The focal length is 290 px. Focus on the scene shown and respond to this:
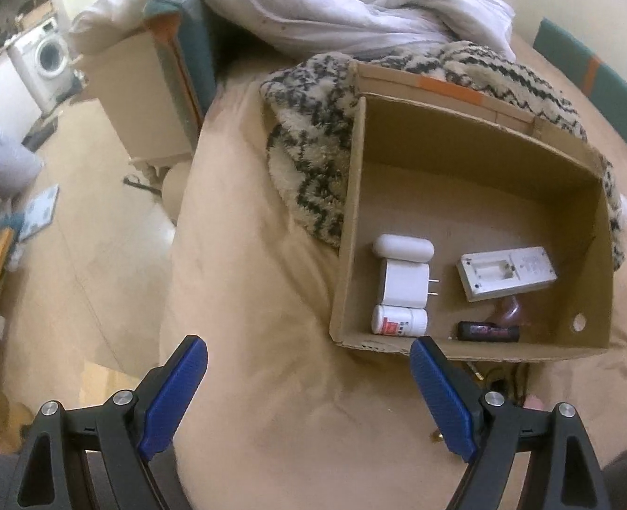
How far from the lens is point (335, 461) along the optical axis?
20.1 centimetres

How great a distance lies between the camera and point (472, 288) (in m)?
0.242

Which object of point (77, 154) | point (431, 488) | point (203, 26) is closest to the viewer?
point (431, 488)

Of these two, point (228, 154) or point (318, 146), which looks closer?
point (318, 146)

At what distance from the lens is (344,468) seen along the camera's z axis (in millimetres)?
197

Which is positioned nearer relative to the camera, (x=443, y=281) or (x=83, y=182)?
(x=443, y=281)

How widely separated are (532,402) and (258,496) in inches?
11.22

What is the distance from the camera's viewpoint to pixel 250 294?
0.273 metres

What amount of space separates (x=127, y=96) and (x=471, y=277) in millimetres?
818

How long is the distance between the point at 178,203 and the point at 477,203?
78.8 cm

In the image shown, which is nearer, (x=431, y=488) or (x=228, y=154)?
(x=431, y=488)

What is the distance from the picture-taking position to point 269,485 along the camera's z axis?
0.188 meters

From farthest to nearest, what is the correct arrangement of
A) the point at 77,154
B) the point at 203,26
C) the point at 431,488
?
the point at 77,154, the point at 203,26, the point at 431,488

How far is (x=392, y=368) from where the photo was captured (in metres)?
0.240

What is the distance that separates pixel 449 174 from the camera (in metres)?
0.287

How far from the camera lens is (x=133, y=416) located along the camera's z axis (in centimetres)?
6.2

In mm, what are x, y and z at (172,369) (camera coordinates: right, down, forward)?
(-48, 39, 85)

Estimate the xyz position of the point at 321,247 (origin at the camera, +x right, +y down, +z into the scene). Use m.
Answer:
(0.008, -0.008, 0.294)

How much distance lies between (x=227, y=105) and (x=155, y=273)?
590 mm

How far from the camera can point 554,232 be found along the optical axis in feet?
0.899

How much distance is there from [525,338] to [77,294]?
3.819ft

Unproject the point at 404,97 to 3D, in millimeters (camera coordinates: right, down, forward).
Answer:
(125, -215, 337)

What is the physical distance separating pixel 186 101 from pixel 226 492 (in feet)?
1.807
